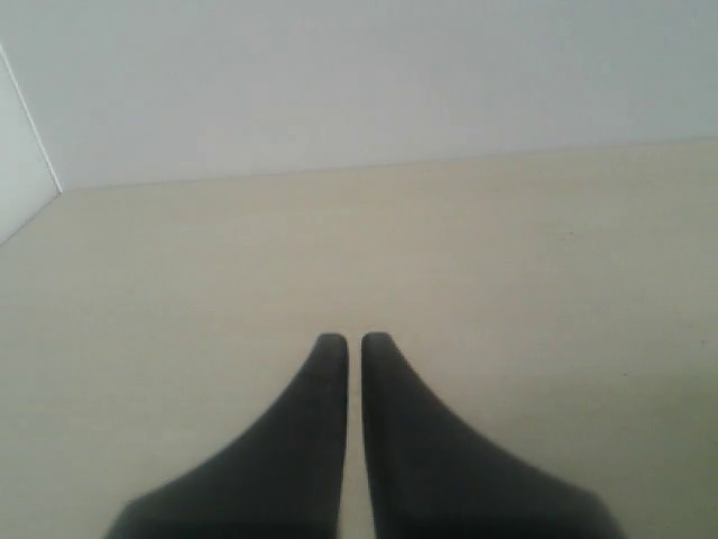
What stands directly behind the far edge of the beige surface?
A plain, pale grey wall stands directly behind the far edge of the beige surface.

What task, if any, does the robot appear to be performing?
No particular task is evident, as the gripper is empty and no object to be handled is in view.

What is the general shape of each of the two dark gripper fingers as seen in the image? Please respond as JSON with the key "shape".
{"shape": "tapered, roughly triangular"}

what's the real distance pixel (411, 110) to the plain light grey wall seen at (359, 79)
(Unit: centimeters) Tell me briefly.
Approximately 7.0 centimeters.

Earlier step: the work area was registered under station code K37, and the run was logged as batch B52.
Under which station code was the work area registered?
Station code K37

